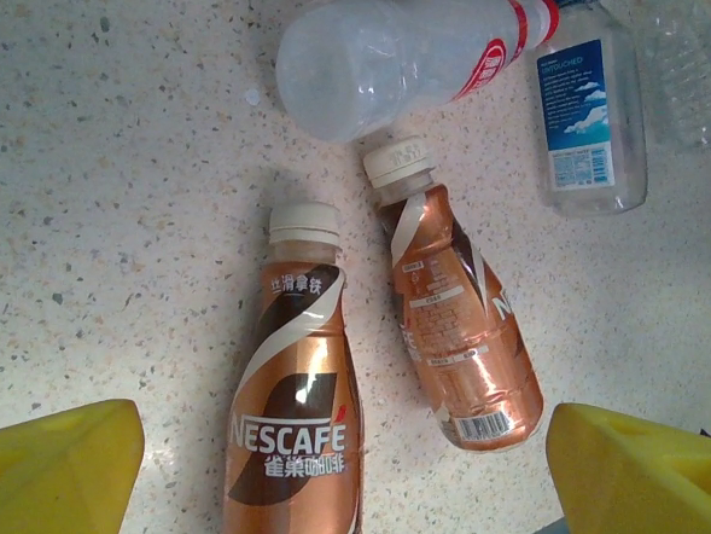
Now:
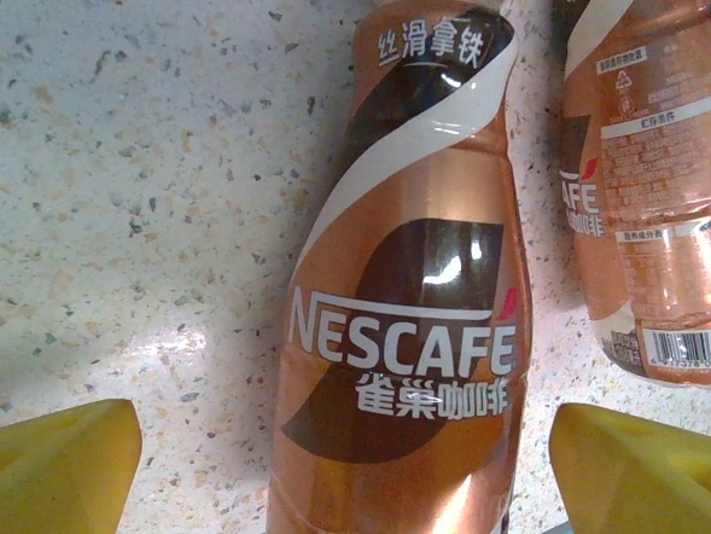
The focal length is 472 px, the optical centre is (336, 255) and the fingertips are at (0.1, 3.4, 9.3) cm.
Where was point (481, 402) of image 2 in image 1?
[328, 466]
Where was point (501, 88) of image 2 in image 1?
[335, 301]
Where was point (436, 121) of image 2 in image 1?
[300, 323]
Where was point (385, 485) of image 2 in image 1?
[282, 516]
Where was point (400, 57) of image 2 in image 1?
[281, 290]
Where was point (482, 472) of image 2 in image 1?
[333, 505]
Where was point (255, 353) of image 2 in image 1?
[211, 453]
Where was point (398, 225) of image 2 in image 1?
[283, 377]
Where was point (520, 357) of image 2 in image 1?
[351, 441]
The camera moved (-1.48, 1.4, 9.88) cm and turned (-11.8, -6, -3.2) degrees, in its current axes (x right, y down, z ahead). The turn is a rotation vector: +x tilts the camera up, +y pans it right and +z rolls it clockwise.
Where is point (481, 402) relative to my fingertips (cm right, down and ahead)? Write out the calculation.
In image 1: (328, 466)
Lens distortion: small
Corrected for the turn = (328, 466) rotated by (11.8, 6, 3.2) degrees = (368, 359)
Disparity in x = 368 - 481 = -113 px
Pixels from centre = 368 - 336 = 32 px
Depth = (focal length · move right - pixels from centre · move ahead) / disparity = (472 · (-1.48) - 32 · 9.88) / (-113) = (-698.56 - 316.16) / (-113) = -1014.72 / (-113) = 9.0 cm
Right of the camera = (x - centre x) · depth / focal length = (481 - 336) · 9.0 / 472 = 2.8 cm
Down from the camera = (y - centre y) · depth / focal length = (402 - 255) · 9.0 / 472 = 2.8 cm
Offset = (right, down, depth) - fingertips = (2.8, 2.8, 9.0) - (0.1, 3.4, 9.3) = (2.7, -0.6, -0.3) cm
Between the fingers? maybe
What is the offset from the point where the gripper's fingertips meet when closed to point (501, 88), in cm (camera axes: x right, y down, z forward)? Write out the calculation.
In image 1: (335, 301)
Lens distortion: small
Corrected for the turn = (335, 301) rotated by (11.8, 6, 3.2) degrees = (385, 205)
Disparity in y = 205 - 88 = 117 px
Pixels from centre = 205 - 255 = -50 px
Depth = (focal length · move down - pixels from centre · move ahead) / disparity = (472 · 1.4 - (-50) · 9.88) / 117 = (660.8 - (-494)) / 117 = 1154.8 / 117 = 9.9 cm
Right of the camera = (x - centre x) · depth / focal length = (501 - 336) · 9.9 / 472 = 3.5 cm
Down from the camera = (y - centre y) · depth / focal length = (88 - 255) · 9.9 / 472 = -3.5 cm
Offset = (right, down, depth) - fingertips = (3.5, -3.5, 9.9) - (0.1, 3.4, 9.3) = (3.4, -6.9, 0.6) cm
Between the fingers? no
